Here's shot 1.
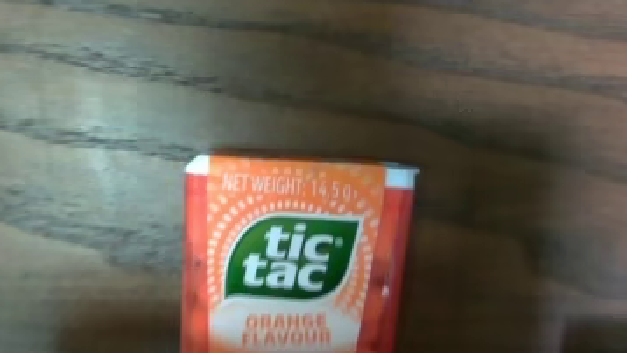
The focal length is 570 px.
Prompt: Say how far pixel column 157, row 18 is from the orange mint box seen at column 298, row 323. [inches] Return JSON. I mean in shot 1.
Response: {"answer_in": 2.5}

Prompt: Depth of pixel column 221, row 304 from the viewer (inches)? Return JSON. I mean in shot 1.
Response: {"answer_in": 3.9}

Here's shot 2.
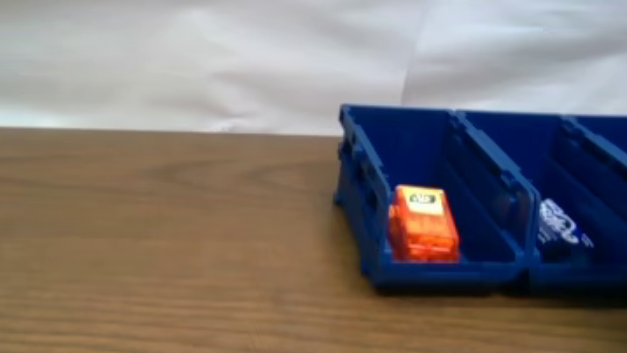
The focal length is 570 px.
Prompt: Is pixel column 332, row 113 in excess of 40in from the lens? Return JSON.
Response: {"answer": false}

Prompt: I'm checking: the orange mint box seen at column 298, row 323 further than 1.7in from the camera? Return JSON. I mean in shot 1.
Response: {"answer": true}

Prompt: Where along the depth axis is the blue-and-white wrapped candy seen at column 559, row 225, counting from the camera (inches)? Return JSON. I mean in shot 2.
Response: {"answer_in": 17.7}

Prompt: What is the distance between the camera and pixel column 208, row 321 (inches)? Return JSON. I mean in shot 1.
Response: {"answer_in": 3.9}

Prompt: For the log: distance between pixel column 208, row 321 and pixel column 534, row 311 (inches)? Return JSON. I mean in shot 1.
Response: {"answer_in": 2.6}

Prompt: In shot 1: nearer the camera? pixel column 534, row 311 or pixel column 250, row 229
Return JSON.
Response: {"answer": "pixel column 250, row 229"}

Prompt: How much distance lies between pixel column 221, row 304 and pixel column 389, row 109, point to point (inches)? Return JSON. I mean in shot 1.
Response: {"answer_in": 1.9}

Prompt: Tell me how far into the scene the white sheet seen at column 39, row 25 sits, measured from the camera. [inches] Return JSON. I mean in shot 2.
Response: {"answer_in": 21.1}

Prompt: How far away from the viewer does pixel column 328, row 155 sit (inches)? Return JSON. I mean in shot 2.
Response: {"answer_in": 23.6}

